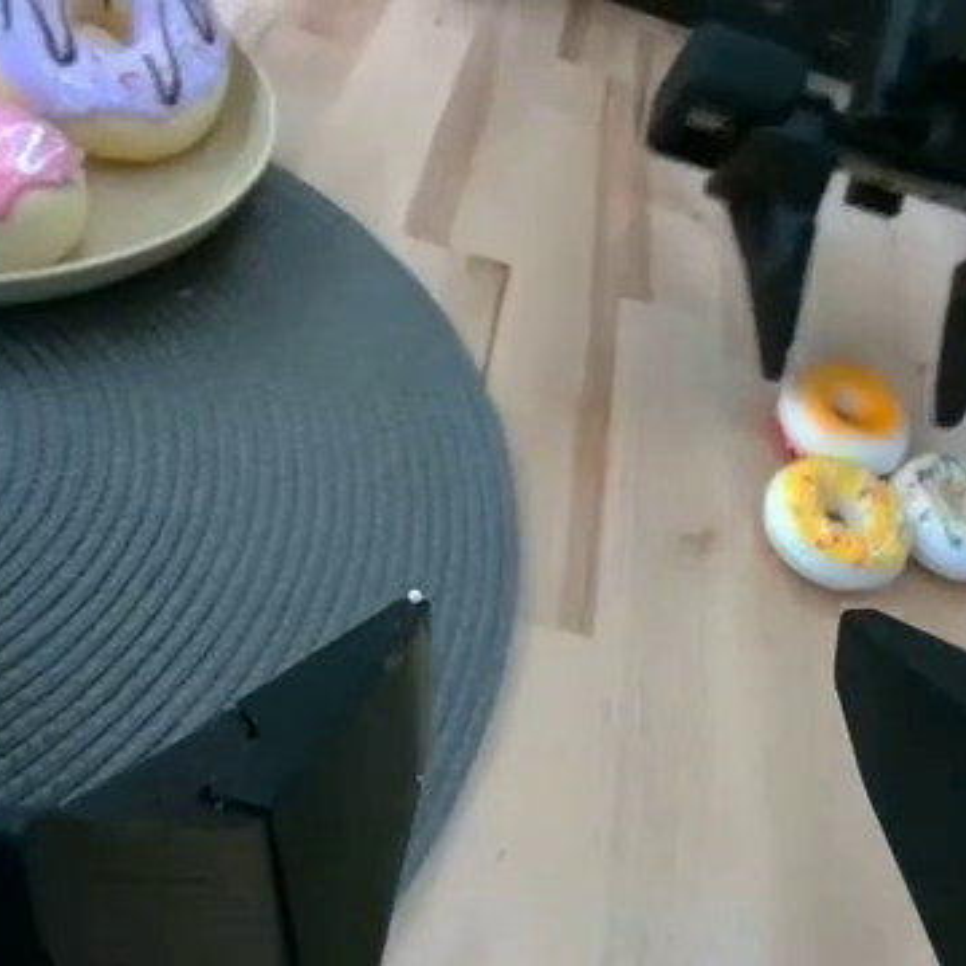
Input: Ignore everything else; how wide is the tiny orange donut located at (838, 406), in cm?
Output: 4.8
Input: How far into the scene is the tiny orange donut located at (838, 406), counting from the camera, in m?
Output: 0.314
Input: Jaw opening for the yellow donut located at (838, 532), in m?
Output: 0.045
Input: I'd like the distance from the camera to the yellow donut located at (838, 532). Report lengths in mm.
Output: 268
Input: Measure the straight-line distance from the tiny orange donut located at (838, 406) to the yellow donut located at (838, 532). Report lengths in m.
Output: 0.065
